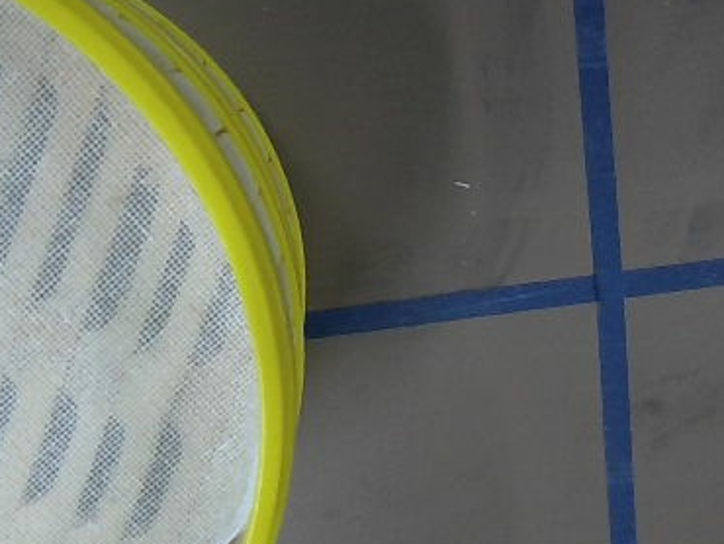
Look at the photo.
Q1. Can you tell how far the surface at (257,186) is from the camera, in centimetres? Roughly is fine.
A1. 21

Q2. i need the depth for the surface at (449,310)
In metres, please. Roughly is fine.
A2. 0.32

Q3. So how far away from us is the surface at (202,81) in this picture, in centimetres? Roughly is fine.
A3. 22

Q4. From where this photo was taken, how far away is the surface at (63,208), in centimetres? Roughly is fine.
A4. 21

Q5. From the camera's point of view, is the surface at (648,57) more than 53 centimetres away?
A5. no

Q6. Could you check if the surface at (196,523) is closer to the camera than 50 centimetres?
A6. yes

